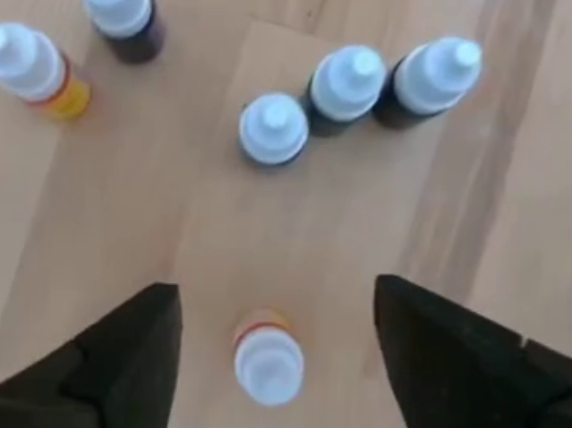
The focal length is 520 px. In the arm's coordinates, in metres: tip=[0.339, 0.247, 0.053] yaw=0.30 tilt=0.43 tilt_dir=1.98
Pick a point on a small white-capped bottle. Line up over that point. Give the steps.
Small white-capped bottle: pixel (266, 360)
Spot straight below the gripper: (273, 277)
Offset right in the picture ~ -0.002 m
Offset up in the picture ~ -0.017 m
Picture right, in the arm's axes = (cos(yaw), sin(yaw)) = (cos(0.30), sin(0.30)) = (0.955, 0.296)
Picture up, in the arm's axes = (-sin(yaw), cos(yaw)) = (-0.296, 0.955)
Move = offset right * picture right + offset up * picture up = -0.002 * (0.955, 0.296) + (-0.017) * (-0.296, 0.955) = (0.003, -0.017) m
Goal = tip + move = (0.339, 0.247) + (0.003, -0.017) = (0.342, 0.230) m
Distance to move = sqrt(0.003**2 + (-0.017)**2) = 0.017 m
Lined up already (within 0.02 m)? 0.017 < 0.02, so yes
